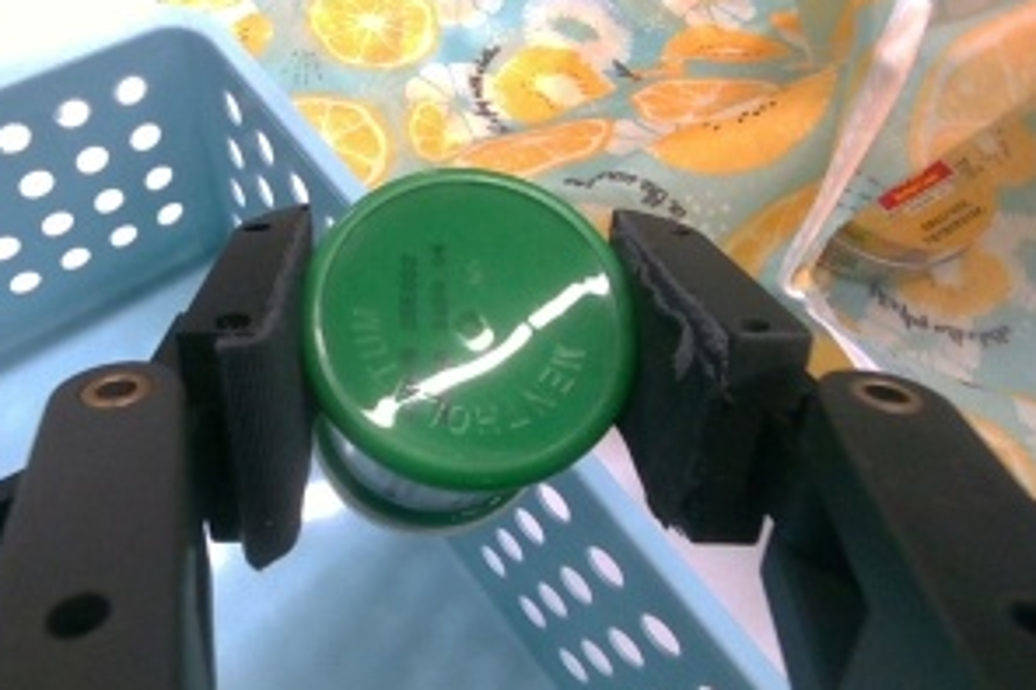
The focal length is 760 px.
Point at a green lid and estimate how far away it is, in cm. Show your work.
Position in the image: (467, 302)
Edges: (306, 330), (631, 330)
Size in the image = 631 − 306 = 325 px
Real size ≈ 3.6 cm
Distance = focal length × real size / size in the image = 760 × 3.6 / 325 = 8.4 cm
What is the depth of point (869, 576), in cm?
6.0
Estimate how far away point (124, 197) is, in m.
0.21
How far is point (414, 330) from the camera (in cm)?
8.0
